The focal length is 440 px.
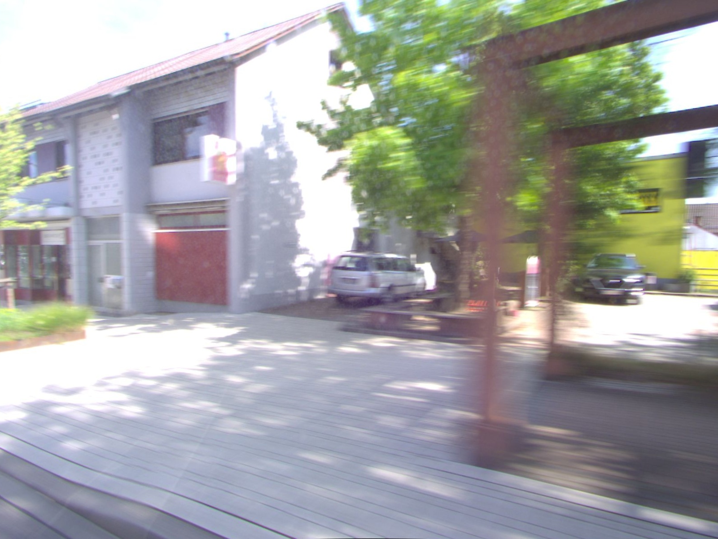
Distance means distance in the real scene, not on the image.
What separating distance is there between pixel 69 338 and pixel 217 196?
14.8ft

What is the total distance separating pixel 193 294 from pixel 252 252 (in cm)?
205

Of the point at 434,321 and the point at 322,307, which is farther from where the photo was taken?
the point at 322,307

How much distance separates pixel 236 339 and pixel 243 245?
407 centimetres

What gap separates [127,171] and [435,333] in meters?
12.6

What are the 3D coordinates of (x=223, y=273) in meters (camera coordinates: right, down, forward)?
(-3.48, 0.11, 11.39)

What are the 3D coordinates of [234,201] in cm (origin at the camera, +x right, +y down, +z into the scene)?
(-322, -169, 1158)

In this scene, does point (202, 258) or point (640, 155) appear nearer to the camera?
point (640, 155)

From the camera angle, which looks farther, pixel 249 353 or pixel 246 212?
pixel 246 212

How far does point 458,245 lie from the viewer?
19.5 m

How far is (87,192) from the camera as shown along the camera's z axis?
45.7 ft

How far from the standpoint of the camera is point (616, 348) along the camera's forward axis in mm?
7321

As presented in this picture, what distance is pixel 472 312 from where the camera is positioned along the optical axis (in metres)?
9.11

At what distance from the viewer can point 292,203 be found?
13628 millimetres

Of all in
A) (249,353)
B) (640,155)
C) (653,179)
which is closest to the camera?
(653,179)

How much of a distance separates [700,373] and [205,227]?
11139 mm

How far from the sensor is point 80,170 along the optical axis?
46.3ft

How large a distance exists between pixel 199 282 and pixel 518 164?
945 cm

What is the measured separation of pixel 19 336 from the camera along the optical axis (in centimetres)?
851

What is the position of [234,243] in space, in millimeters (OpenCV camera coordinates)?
(-3233, -661, 11613)

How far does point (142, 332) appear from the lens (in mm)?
9286

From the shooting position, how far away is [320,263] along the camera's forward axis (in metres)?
12.6

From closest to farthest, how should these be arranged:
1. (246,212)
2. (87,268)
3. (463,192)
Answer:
(463,192), (246,212), (87,268)
